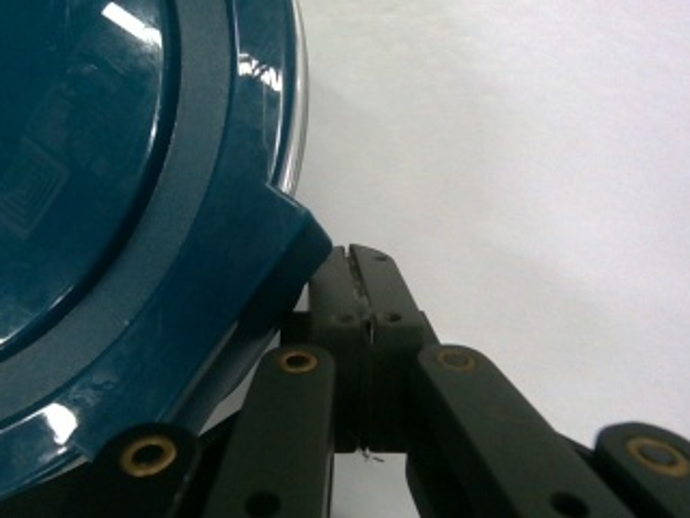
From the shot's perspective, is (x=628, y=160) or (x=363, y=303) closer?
(x=363, y=303)

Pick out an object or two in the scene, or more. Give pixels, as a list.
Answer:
- teal lid (46, 216)

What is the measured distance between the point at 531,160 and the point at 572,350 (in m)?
0.057

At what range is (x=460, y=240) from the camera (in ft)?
0.473

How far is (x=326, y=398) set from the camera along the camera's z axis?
63mm

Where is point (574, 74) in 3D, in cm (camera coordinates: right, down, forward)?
(6.9, -5.6, 14.7)

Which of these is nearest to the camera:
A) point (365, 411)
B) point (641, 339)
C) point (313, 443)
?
point (313, 443)

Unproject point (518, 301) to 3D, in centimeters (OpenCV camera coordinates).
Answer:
(5.1, 1.2, 14.3)

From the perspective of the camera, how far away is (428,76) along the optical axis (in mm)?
148

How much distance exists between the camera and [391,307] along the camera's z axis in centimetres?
8.5

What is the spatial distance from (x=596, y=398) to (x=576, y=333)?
0.063ft

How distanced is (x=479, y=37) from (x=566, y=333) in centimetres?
9.3

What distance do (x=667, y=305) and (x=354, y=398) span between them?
0.366ft

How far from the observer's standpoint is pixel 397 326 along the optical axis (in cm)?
7.9

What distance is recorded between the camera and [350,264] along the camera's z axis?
114mm

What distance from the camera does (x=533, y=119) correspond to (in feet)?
0.480

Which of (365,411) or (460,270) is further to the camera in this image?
(460,270)

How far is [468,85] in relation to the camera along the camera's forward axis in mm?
147
